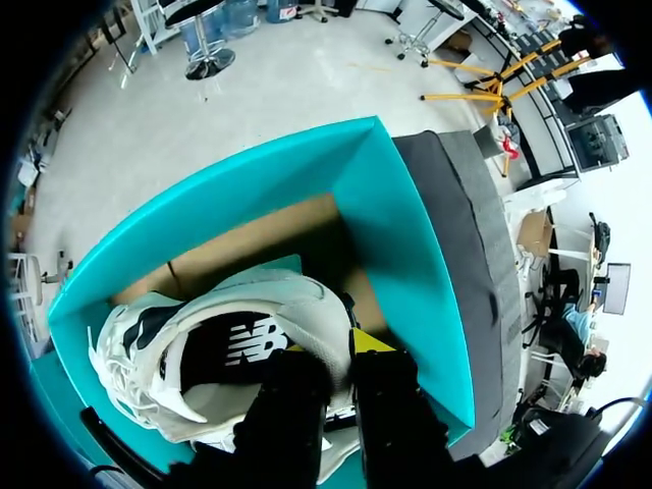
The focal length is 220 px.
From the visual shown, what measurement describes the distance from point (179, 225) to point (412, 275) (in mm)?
173

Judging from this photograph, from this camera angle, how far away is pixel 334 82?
3.492 ft

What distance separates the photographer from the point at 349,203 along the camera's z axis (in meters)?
0.20

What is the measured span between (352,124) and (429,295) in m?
0.12

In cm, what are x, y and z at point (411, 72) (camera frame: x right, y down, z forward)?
(55.7, -144.3, 122.1)

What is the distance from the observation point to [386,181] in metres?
0.13

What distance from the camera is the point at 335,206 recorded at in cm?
24.0

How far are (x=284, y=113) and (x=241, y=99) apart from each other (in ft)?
0.99

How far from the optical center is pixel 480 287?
306 mm

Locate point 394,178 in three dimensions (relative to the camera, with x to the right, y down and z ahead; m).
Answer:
(0.031, -0.043, 0.121)

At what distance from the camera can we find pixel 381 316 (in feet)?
0.82

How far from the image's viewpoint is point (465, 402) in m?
0.14

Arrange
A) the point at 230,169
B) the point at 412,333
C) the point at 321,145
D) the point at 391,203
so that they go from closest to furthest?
the point at 230,169 → the point at 321,145 → the point at 391,203 → the point at 412,333

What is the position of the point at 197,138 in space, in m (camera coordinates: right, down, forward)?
(-0.803, -0.624, 0.861)

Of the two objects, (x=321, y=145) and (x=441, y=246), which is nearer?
(x=321, y=145)

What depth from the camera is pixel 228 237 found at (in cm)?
20.8

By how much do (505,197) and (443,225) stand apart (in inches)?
64.60

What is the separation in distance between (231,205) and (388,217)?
0.12 m

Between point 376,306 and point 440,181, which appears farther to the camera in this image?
point 440,181

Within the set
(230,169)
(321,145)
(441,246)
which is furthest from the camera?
(441,246)

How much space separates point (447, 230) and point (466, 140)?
195 millimetres

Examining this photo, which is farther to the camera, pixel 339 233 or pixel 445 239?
pixel 445 239

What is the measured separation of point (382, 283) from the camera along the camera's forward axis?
0.701ft
